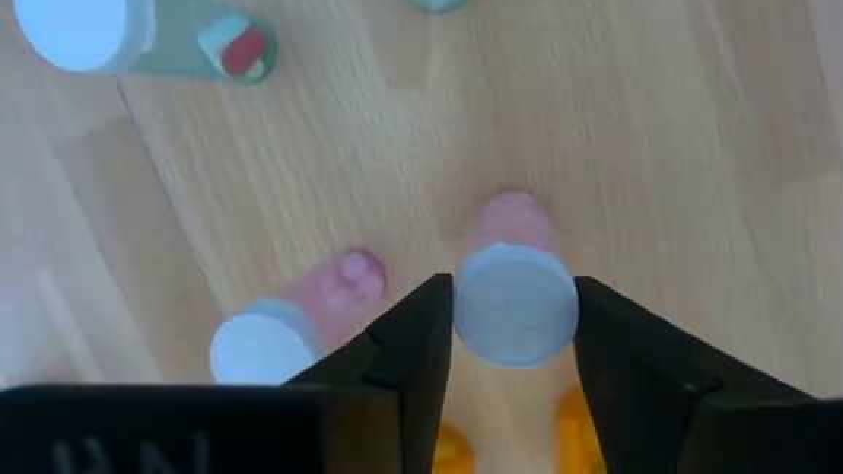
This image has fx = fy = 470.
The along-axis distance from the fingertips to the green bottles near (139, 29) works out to 0.7 in.
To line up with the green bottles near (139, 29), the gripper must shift left.
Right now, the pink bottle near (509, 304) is 0.5 in from the gripper tips.
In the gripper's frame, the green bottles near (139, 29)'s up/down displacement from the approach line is 2.3 in up.
